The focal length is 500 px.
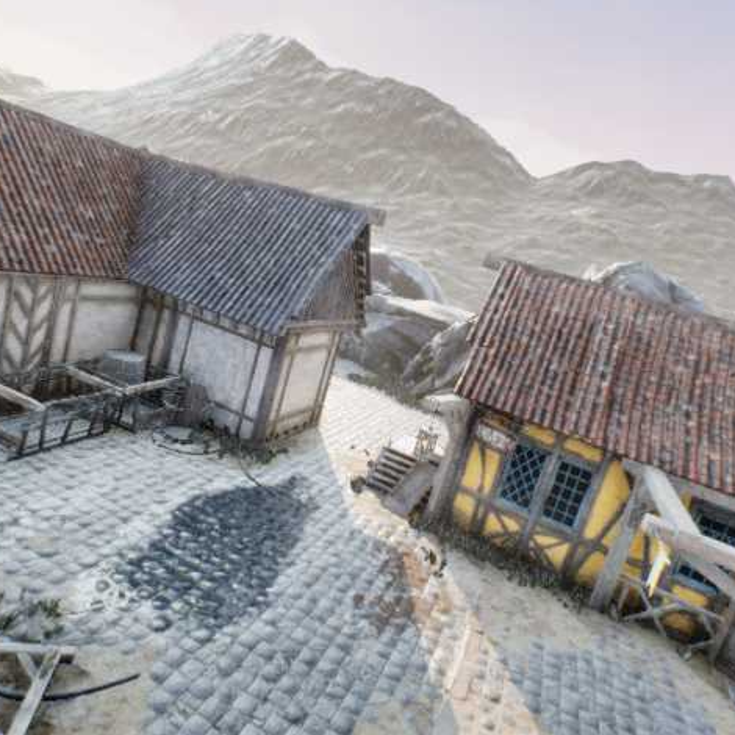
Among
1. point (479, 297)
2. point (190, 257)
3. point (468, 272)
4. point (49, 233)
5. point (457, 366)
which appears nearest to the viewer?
point (49, 233)

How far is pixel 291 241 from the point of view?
11.6 m

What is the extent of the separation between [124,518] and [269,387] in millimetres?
4174

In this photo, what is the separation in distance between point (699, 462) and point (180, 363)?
11.1 meters

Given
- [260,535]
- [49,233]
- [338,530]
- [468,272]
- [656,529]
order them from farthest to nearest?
[468,272], [49,233], [338,530], [260,535], [656,529]

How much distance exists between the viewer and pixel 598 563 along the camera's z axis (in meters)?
9.61

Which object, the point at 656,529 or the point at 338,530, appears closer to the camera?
the point at 656,529

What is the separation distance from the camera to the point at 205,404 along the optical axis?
38.7ft

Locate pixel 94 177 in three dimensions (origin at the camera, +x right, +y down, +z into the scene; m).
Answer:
(-6.74, -4.73, 12.25)

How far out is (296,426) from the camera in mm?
13265

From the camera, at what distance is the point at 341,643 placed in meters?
6.99

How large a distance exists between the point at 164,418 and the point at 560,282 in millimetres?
9407

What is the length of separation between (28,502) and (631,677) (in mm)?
9635

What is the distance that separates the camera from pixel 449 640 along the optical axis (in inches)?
300

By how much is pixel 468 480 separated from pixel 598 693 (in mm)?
3975

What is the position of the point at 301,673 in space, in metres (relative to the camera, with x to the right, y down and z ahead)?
(-0.80, 3.69, 6.36)

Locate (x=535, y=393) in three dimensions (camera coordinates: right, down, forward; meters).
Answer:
(3.27, 0.47, 9.69)

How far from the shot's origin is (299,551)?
341 inches

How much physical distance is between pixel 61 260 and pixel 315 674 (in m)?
9.11

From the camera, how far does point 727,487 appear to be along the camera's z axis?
328 inches

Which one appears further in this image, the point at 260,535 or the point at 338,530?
the point at 338,530

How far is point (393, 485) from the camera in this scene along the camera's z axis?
11.6 metres
